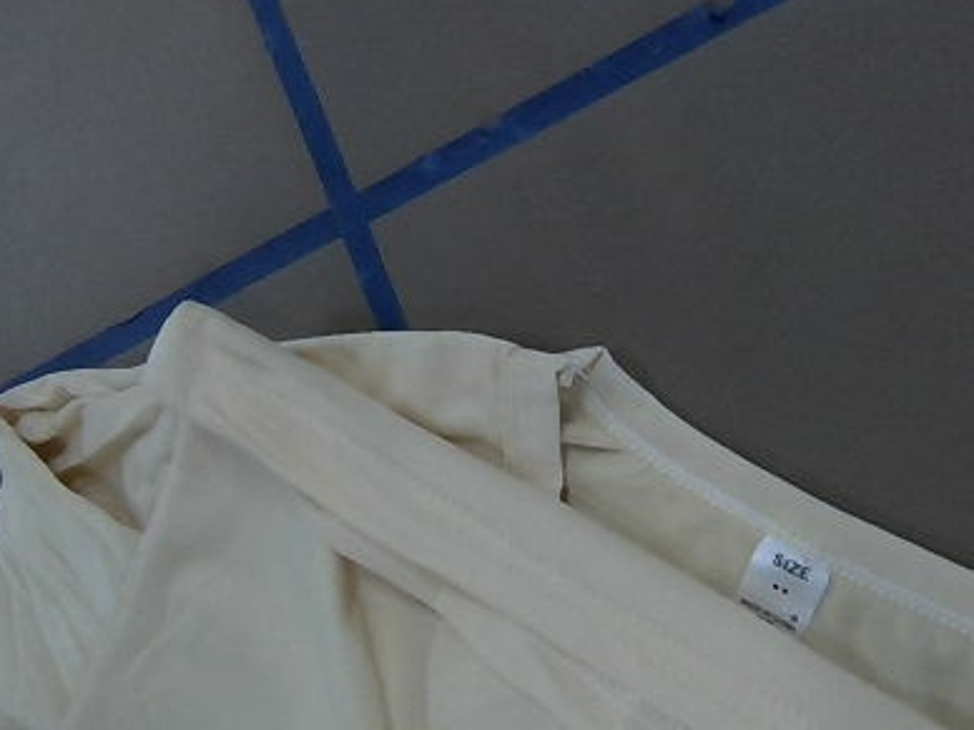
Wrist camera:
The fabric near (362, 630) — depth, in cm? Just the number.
36.1
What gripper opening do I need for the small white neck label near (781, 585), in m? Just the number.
0.020
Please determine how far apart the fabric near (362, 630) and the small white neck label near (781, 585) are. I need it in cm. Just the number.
13.4
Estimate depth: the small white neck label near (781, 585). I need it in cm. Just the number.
30.9
